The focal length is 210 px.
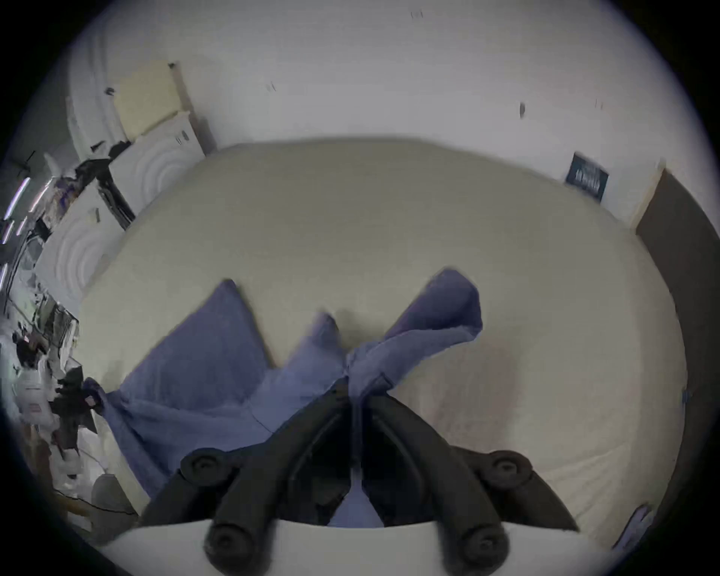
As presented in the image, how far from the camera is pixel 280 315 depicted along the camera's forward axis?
0.243m

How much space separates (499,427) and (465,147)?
2.501 ft

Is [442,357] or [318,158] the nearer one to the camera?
[442,357]

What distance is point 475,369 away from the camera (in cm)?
18.5

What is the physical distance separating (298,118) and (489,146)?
0.756 meters

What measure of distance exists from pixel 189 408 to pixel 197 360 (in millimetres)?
65

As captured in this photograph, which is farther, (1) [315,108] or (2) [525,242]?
(1) [315,108]

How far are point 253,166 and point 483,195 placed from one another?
709 mm

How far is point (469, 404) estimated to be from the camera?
16.6 centimetres

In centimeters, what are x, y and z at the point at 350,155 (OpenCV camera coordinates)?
(-2.9, -38.2, 53.4)

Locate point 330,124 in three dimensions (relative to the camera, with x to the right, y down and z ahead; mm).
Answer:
(-116, -649, 679)

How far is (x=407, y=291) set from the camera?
0.245 meters

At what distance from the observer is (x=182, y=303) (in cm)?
27.2

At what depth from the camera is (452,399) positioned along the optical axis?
17.2cm

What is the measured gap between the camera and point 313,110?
65.0 centimetres

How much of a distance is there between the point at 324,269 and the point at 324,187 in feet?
0.777

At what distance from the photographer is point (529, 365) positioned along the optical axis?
0.174 metres

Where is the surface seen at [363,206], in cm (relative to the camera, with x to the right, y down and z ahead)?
(0.5, -14.5, 35.8)

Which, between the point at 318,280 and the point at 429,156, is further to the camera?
the point at 429,156

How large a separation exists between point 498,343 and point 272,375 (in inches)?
9.58

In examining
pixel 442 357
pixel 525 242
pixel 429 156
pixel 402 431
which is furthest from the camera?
pixel 429 156

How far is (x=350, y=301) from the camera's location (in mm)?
246

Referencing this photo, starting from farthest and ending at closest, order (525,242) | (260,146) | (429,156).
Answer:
(260,146), (429,156), (525,242)
